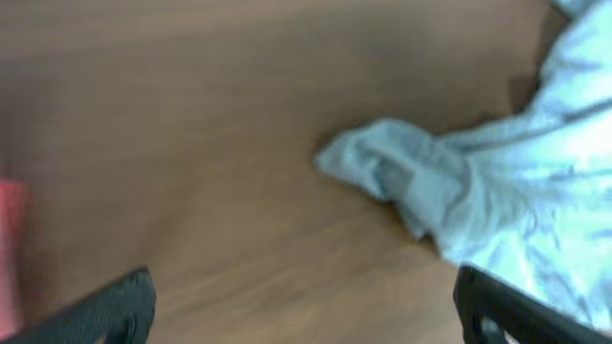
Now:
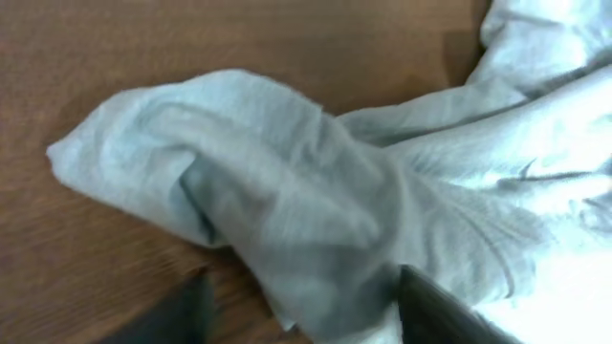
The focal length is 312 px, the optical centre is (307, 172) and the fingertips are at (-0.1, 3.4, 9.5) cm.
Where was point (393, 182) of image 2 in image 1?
[468, 170]
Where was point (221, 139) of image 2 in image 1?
[388, 151]
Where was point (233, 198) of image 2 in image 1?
[395, 175]
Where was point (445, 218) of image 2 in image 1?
[499, 186]
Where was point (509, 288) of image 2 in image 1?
[534, 220]
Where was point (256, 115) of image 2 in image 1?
[401, 140]
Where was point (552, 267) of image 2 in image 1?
[571, 217]
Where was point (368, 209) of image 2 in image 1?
[456, 181]
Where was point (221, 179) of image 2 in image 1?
[389, 168]
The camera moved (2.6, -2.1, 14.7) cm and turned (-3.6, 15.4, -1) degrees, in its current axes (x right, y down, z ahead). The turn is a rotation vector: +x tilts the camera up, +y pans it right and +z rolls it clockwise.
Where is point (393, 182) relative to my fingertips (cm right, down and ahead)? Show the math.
Match in image 1: (468, 170)
Lens distortion: small, but the point shifts too little to triangulate reliably
Depth by eye: about 11.3 cm
Right of the camera = (x - centre x) * depth / focal length = (393 - 307) * 11.3 / 312 = 3.1 cm
Down from the camera = (y - centre y) * depth / focal length = (182 - 172) * 11.3 / 312 = 0.4 cm
Offset = (right, down, depth) - fingertips = (3.1, 0.4, 11.3) - (-0.1, 3.4, 9.5) = (3.2, -3.0, 1.8) cm
Between the fingers? no
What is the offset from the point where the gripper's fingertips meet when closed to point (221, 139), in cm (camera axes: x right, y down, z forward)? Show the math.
Match in image 1: (388, 151)
Lens distortion: small
Without the rotation = (388, 151) rotated by (3.6, -15.4, 1) degrees = (303, 133)
Disparity in x = 303 - 221 = 82 px
Pixels from centre = 303 - 307 = -4 px
Depth = (focal length * move right - pixels from centre * move ahead) / disparity = (312 * 2.6 - (-4) * 14.7) / 82 = (811.2 - (-58.8)) / 82 = 870 / 82 = 10.6 cm
Right of the camera = (x - centre x) * depth / focal length = (221 - 307) * 10.6 / 312 = -2.9 cm
Down from the camera = (y - centre y) * depth / focal length = (139 - 172) * 10.6 / 312 = -1.1 cm
Offset = (right, down, depth) - fingertips = (-2.9, -1.1, 10.6) - (-0.1, 3.4, 9.5) = (-2.8, -4.5, 1.1) cm
Between the fingers? no
